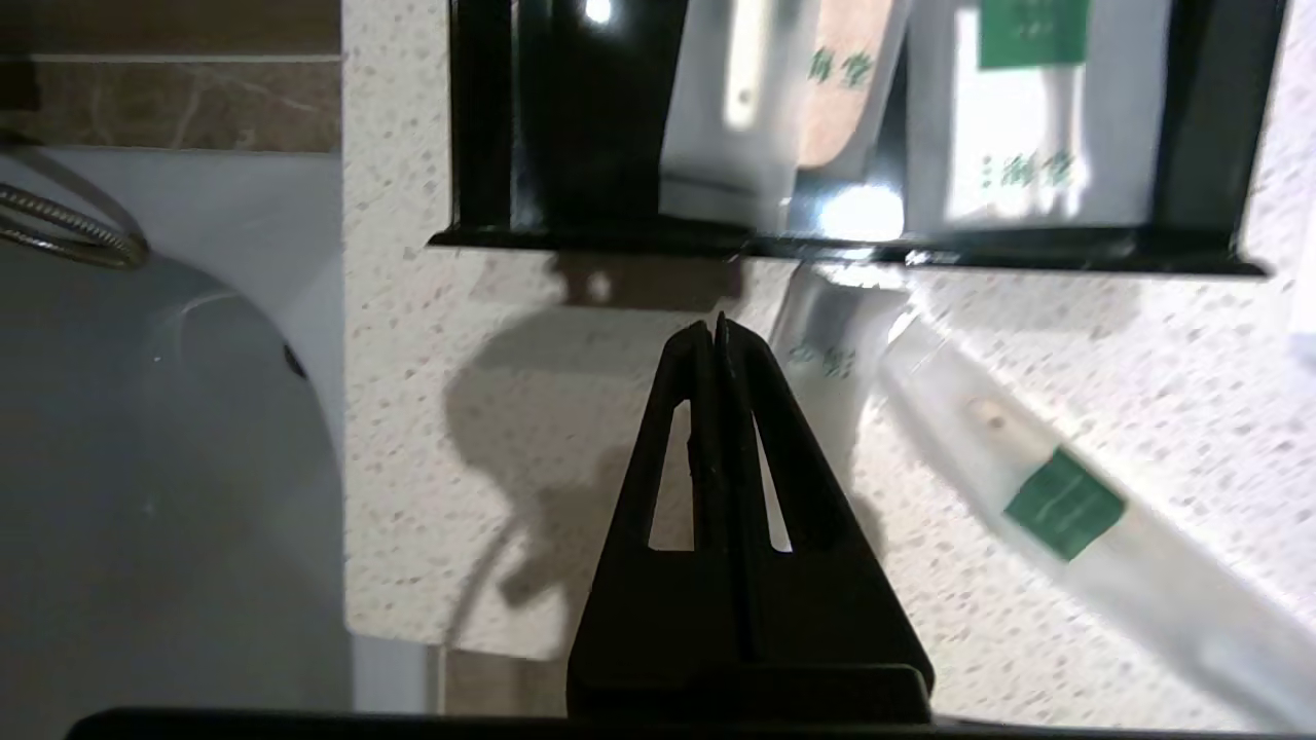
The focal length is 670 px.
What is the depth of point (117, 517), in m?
0.992
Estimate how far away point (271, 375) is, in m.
0.934
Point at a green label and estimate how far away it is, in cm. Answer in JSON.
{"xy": [1066, 507], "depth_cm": 21.1}
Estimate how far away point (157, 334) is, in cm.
91.5
